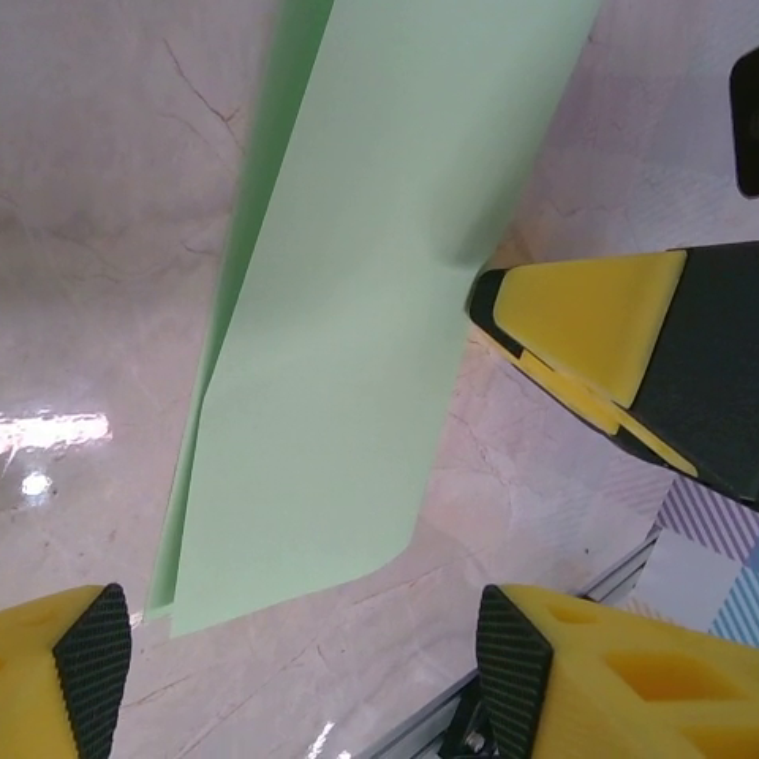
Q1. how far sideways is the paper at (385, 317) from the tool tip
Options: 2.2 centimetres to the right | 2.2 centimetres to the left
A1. 2.2 centimetres to the right

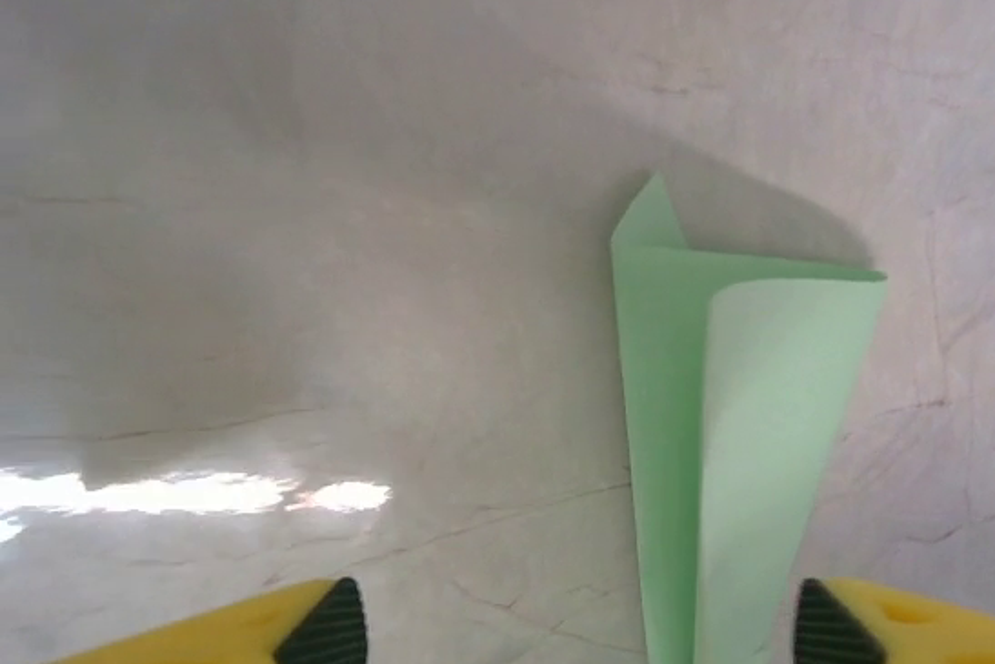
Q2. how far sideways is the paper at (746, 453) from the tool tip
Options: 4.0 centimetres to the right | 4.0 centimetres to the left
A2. 4.0 centimetres to the right

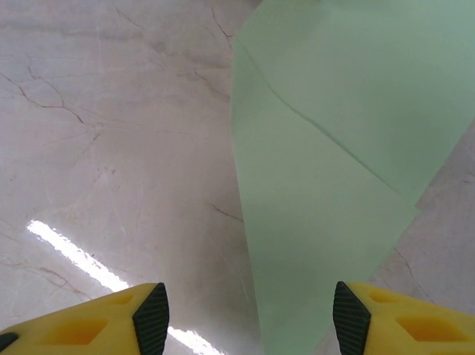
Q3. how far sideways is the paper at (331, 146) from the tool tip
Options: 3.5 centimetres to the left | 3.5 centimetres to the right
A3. 3.5 centimetres to the right

